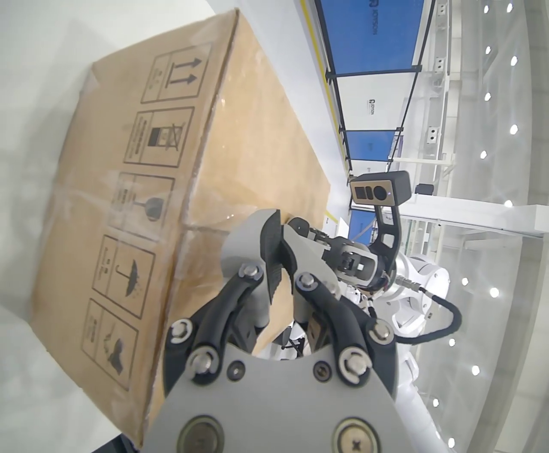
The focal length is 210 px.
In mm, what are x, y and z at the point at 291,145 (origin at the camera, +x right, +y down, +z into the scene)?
(10, -75, 187)

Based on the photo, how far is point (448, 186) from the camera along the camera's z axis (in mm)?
5380

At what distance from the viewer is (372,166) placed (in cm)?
521.5

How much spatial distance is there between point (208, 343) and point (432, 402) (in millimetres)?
8314

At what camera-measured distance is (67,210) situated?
0.139 metres

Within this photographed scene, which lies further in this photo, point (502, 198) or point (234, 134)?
point (502, 198)

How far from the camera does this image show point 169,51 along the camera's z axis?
0.117 metres

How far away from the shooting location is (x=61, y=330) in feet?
0.404

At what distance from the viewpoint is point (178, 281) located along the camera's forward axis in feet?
0.324

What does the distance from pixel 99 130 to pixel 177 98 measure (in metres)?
0.077

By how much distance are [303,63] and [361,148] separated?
2.891m

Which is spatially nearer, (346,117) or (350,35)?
(350,35)

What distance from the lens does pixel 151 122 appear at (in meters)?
0.113

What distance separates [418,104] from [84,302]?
6.744 metres

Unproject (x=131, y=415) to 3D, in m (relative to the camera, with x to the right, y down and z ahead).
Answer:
(-0.073, 0.093, 0.093)

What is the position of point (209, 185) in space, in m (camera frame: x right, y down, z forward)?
(-0.037, -0.021, 0.106)

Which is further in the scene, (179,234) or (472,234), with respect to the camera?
(472,234)

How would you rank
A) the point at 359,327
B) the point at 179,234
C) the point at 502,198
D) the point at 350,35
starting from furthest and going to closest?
the point at 502,198 > the point at 350,35 > the point at 179,234 > the point at 359,327

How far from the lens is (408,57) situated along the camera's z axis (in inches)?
86.04

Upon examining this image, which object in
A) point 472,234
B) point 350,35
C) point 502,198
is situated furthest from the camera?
point 472,234

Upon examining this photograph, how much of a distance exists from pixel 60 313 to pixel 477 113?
801.6 centimetres

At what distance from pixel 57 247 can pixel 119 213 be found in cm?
7.7

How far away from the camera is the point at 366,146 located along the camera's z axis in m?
4.298
